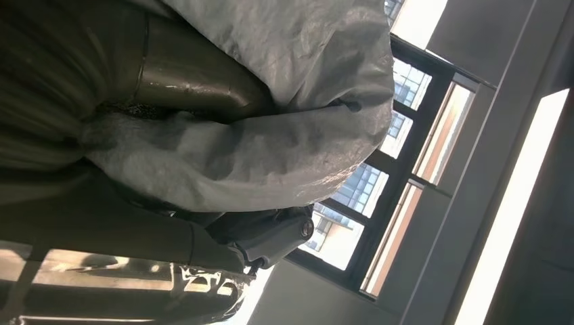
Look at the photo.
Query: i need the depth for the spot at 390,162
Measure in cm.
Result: 279.9 cm
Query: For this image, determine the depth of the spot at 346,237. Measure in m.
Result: 2.684 m
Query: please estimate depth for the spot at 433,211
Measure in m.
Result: 2.609 m
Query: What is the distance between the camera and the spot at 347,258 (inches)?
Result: 104.4 in
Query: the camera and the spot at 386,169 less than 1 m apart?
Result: No
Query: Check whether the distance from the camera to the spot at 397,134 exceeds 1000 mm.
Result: Yes
